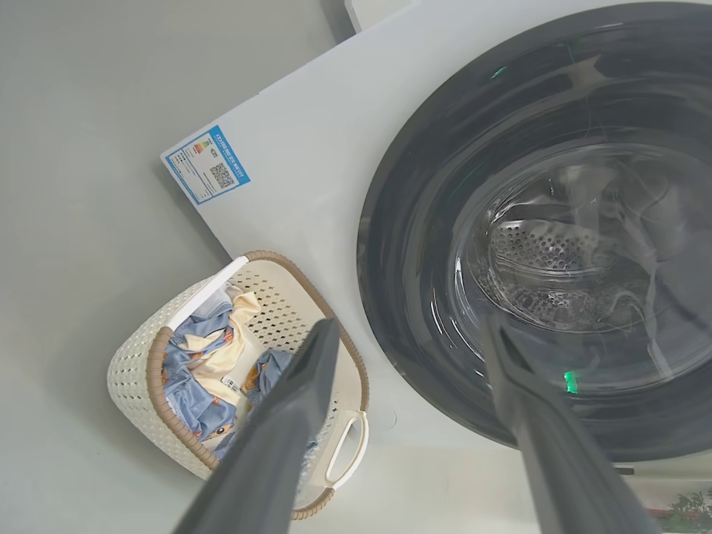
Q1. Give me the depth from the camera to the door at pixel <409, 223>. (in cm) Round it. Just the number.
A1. 36

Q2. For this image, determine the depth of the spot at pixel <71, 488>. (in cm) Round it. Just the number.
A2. 35

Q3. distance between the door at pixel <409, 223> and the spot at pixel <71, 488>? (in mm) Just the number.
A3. 407

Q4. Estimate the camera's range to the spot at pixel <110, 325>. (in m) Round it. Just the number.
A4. 0.41

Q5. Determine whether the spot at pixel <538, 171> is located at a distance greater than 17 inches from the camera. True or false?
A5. false

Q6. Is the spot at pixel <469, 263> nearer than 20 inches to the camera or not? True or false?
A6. true

